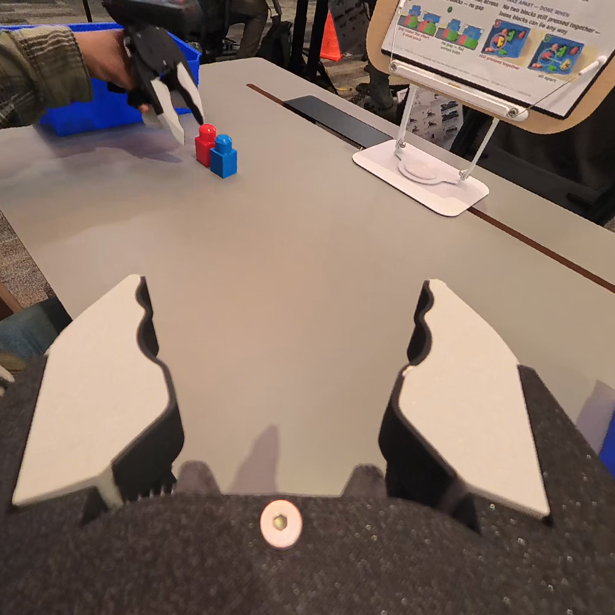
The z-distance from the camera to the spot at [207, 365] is 32 centimeters.
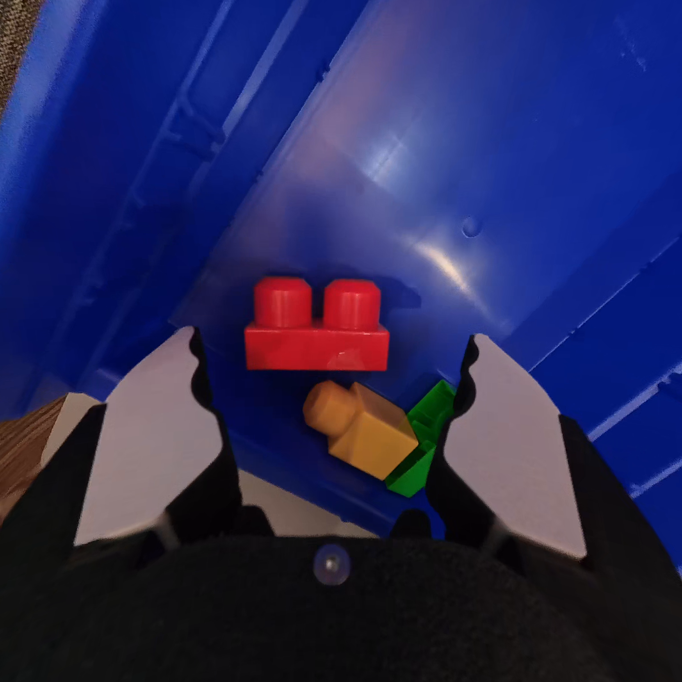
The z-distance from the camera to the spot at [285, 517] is 23 centimeters.
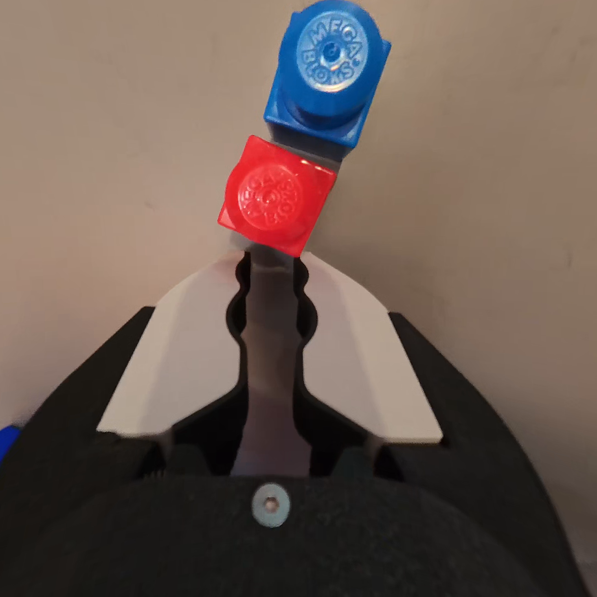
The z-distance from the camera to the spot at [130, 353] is 8 centimeters.
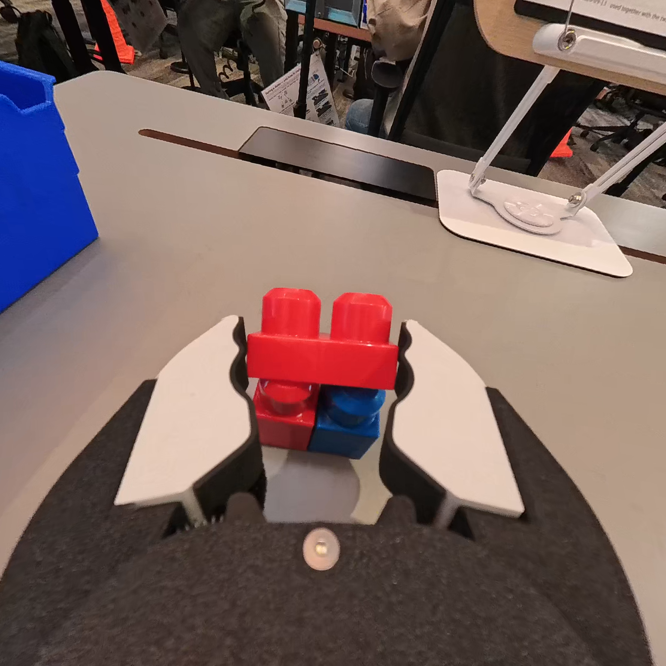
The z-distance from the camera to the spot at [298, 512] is 15 centimeters.
